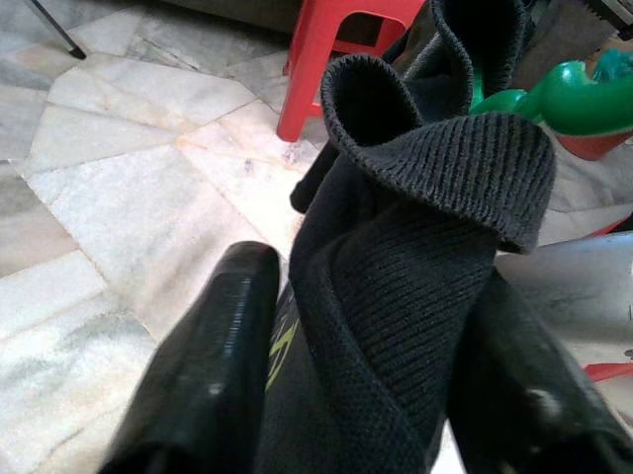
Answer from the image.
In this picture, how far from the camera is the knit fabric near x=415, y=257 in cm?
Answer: 6.2 centimetres.
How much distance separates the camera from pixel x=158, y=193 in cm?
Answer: 93.9 centimetres.
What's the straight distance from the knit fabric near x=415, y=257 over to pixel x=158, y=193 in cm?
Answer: 96.9 centimetres.
